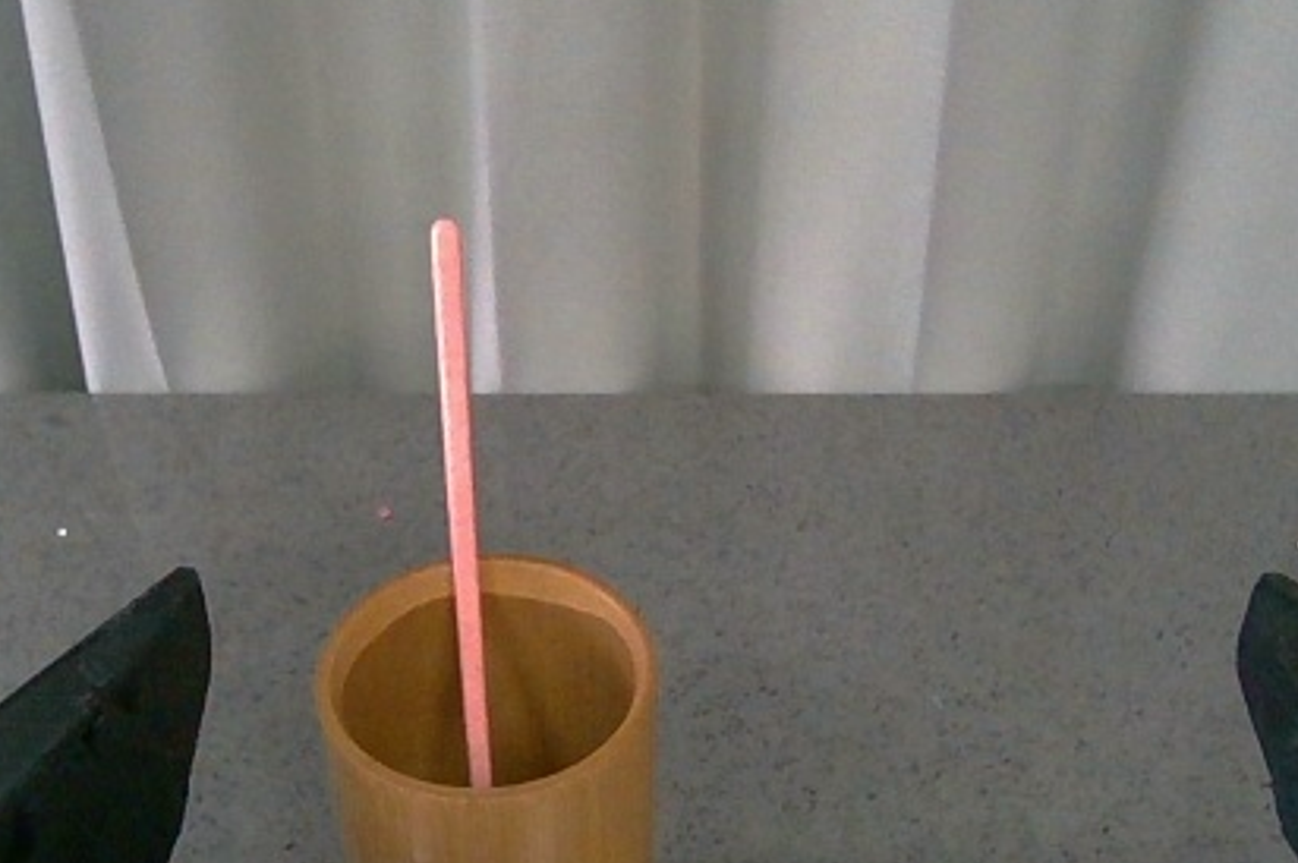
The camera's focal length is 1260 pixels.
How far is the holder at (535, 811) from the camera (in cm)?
29.5
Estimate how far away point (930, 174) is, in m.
0.572
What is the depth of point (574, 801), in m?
0.275
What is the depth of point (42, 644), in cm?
49.4
